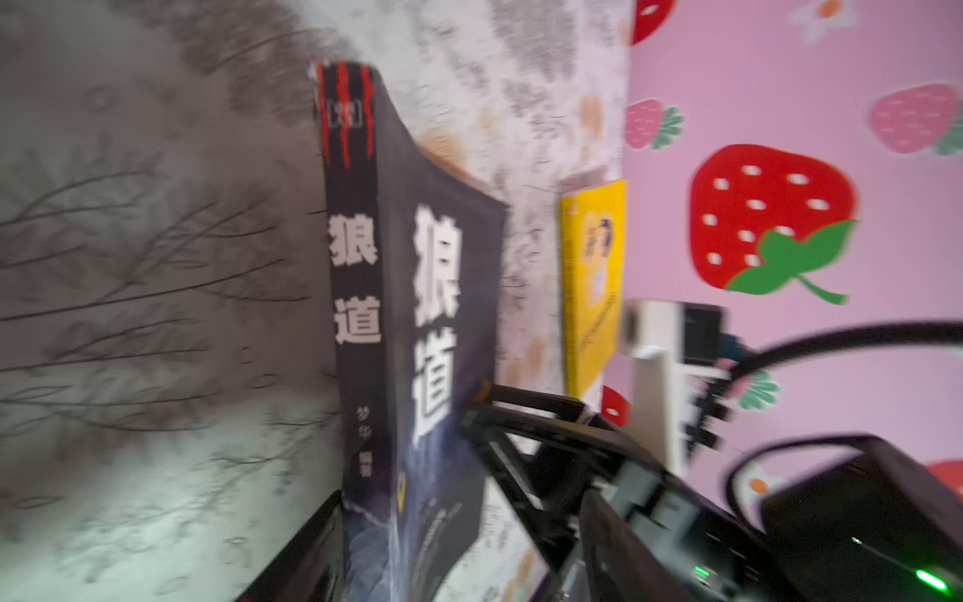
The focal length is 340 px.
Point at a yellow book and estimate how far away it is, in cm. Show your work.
Pixel: (593, 209)
Opposite edges: (592, 189), (592, 382)
Span in the image = 382 - 189 = 193 px
Actual span: about 19.5 cm
Depth = focal length * actual span / span in the image = 340 * 19.5 / 193 = 34.4 cm
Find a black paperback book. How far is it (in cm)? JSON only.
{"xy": [416, 231], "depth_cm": 10.4}
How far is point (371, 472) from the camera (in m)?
0.087
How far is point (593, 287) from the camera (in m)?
0.345
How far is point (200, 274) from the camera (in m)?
0.099
